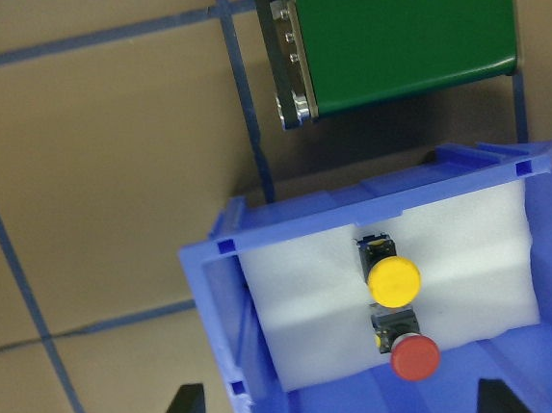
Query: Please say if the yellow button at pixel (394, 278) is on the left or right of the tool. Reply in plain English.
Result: Going by the photo, right.
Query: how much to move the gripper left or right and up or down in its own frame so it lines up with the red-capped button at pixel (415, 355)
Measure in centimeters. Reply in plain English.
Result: The gripper should go 7.0 cm right and 5.6 cm down.
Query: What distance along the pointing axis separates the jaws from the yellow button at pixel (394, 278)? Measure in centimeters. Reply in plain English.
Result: The yellow button at pixel (394, 278): 16.9 cm.
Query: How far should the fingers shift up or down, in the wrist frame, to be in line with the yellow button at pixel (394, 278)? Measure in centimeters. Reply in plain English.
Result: Looks like 0.4 cm up.
